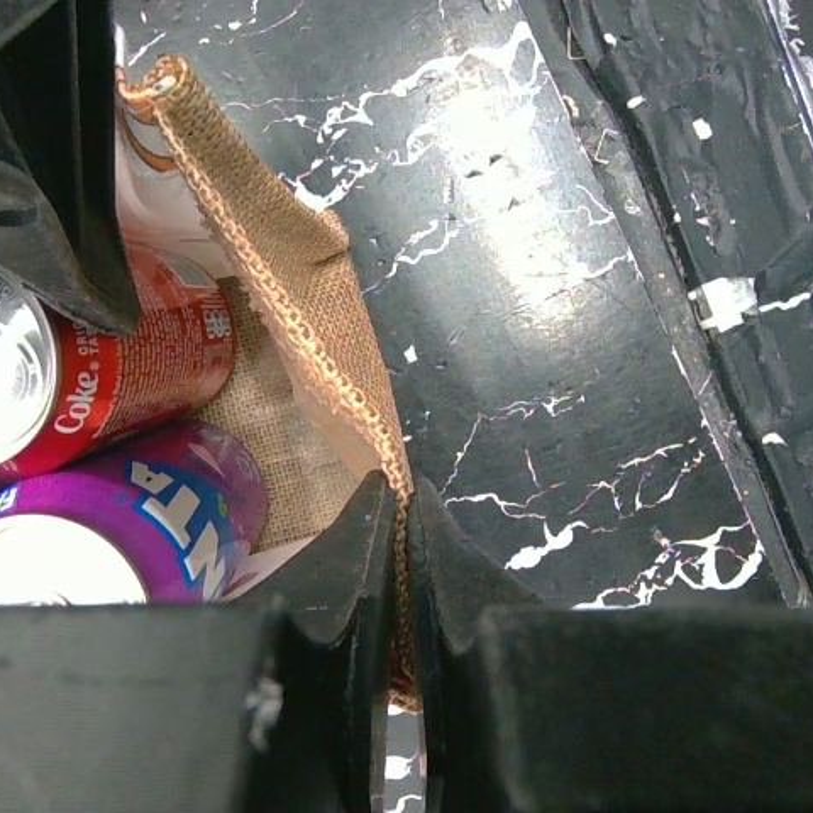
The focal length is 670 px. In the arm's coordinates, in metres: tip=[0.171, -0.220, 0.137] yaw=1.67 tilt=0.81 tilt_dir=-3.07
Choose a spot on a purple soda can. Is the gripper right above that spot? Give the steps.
Purple soda can: at (154, 520)
Spot straight below the gripper: (401, 438)
Error right in the image ≈ -0.063 m
Error up in the image ≈ -0.010 m
Image right, in the arm's axes = (cos(yaw), sin(yaw)) = (cos(1.67), sin(1.67)) = (-0.099, 0.995)
Image up, in the arm's axes = (-sin(yaw), cos(yaw)) = (-0.995, -0.099)
Move = error right * image right + error up * image up = -0.063 * (-0.099, 0.995) + (-0.010) * (-0.995, -0.099) = (0.016, -0.062) m
Goal = tip + move = (0.171, -0.220) + (0.016, -0.062) = (0.187, -0.282) m
Length of the move = sqrt(0.016^2 + (-0.062)^2) = 0.064 m
Lined up (within 0.02 m)? 0.064 >= 0.02, so no
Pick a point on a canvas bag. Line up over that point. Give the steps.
Canvas bag: at (312, 331)
Spot straight below the gripper: (401, 438)
Error right in the image ≈ -0.017 m
Error up in the image ≈ 0.036 m
Image right, in the arm's axes = (cos(yaw), sin(yaw)) = (cos(1.67), sin(1.67)) = (-0.099, 0.995)
Image up, in the arm's axes = (-sin(yaw), cos(yaw)) = (-0.995, -0.099)
Move = error right * image right + error up * image up = -0.017 * (-0.099, 0.995) + 0.036 * (-0.995, -0.099) = (-0.034, -0.020) m
Goal = tip + move = (0.171, -0.220) + (-0.034, -0.020) = (0.137, -0.240) m
Length of the move = sqrt((-0.034)^2 + (-0.020)^2) = 0.039 m
Lined up before the move (within 0.02 m)? 0.039 >= 0.02, so no
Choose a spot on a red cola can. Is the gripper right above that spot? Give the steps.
Red cola can: at (0, 388)
Spot straight below the gripper: (401, 438)
Error right in the image ≈ -0.094 m
Error up in the image ≈ 0.024 m
Image right, in the arm's axes = (cos(yaw), sin(yaw)) = (cos(1.67), sin(1.67)) = (-0.099, 0.995)
Image up, in the arm's axes = (-sin(yaw), cos(yaw)) = (-0.995, -0.099)
Move = error right * image right + error up * image up = -0.094 * (-0.099, 0.995) + 0.024 * (-0.995, -0.099) = (-0.015, -0.096) m
Goal = tip + move = (0.171, -0.220) + (-0.015, -0.096) = (0.156, -0.316) m
Length of the move = sqrt((-0.015)^2 + (-0.096)^2) = 0.097 m
Lined up (within 0.02 m)? 0.097 >= 0.02, so no
